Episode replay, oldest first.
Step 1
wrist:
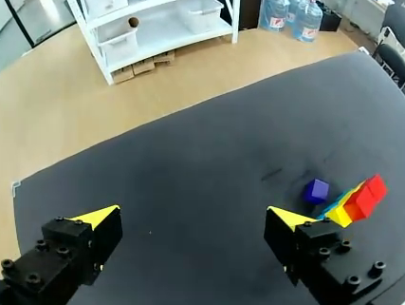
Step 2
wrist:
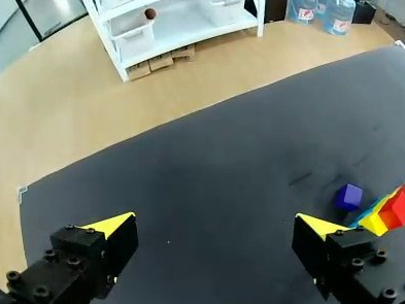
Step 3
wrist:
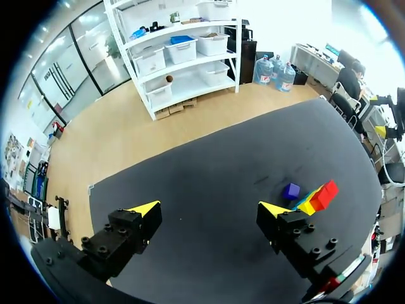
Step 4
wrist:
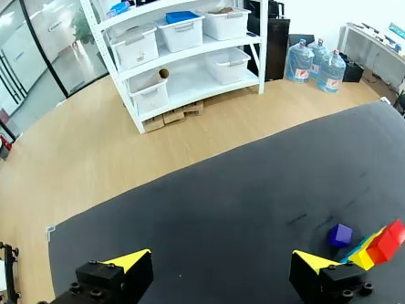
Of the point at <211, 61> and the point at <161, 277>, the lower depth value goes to the point at <161, 277>.
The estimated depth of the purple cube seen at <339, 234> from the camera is 0.226 meters.
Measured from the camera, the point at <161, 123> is 1.511 meters away.
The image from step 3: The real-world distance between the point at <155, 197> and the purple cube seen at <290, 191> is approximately 0.330 meters.
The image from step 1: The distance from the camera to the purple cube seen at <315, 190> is 0.277 meters.
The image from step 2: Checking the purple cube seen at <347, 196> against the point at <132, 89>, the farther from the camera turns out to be the point at <132, 89>.
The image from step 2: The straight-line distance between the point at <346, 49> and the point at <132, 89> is 1.709 meters.
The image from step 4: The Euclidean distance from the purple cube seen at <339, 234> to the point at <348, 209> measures 0.079 meters.
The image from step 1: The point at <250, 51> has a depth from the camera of 1.457 meters.
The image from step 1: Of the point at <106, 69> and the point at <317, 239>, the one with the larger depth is the point at <106, 69>.
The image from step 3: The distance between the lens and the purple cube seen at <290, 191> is 0.262 meters.
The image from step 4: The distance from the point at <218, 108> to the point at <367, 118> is 1.227 meters.
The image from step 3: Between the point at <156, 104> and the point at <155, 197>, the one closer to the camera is the point at <155, 197>.
